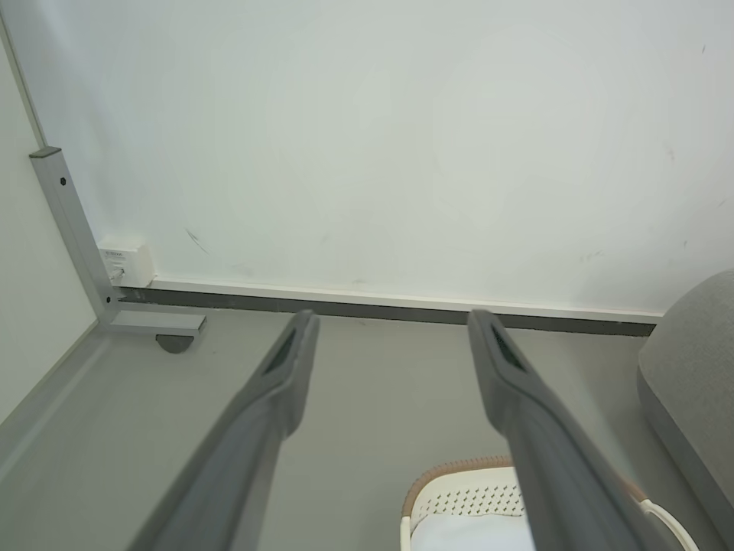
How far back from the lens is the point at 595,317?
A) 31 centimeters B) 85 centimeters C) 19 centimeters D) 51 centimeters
B
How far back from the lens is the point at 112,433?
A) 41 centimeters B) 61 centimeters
B
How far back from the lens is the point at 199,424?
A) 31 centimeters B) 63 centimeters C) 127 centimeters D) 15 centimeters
B
